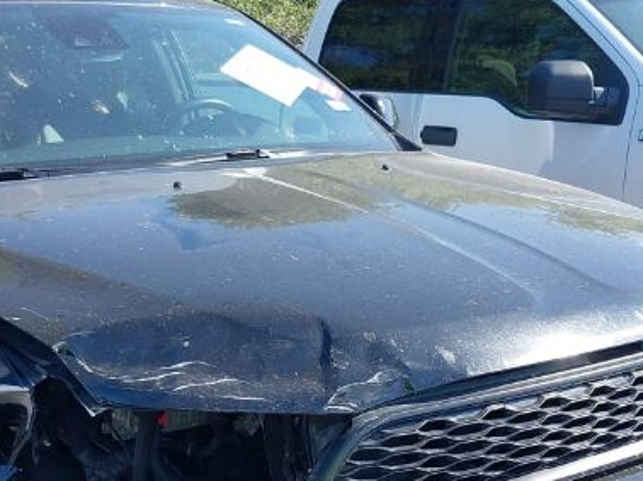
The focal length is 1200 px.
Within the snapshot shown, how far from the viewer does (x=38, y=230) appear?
251cm

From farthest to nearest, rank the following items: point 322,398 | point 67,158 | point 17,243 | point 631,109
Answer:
point 631,109
point 67,158
point 17,243
point 322,398

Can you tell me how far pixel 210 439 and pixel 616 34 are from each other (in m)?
4.17

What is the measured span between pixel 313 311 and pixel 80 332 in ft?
1.31

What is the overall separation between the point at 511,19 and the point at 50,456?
465cm

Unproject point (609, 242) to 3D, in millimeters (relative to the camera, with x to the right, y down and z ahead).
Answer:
(612, 6, 2608)

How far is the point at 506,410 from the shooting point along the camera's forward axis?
2076 millimetres

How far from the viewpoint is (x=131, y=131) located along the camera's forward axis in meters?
3.34

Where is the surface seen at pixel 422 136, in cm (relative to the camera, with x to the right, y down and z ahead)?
(53, -54, 643)

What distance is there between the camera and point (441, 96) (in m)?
6.52

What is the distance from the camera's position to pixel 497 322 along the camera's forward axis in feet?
6.96

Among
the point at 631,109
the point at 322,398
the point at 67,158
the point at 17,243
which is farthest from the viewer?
the point at 631,109

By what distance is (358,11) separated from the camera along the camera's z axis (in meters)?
7.06

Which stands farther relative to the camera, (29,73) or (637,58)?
(637,58)

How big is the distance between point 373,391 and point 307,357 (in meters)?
0.12

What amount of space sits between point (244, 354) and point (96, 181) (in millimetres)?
1135

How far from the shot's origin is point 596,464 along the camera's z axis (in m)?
2.18

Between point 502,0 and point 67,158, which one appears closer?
point 67,158

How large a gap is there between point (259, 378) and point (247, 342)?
0.08 meters

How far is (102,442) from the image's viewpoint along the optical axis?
212 centimetres

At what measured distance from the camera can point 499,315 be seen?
2140 millimetres

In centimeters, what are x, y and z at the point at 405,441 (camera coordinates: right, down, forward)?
(14, 33, 198)
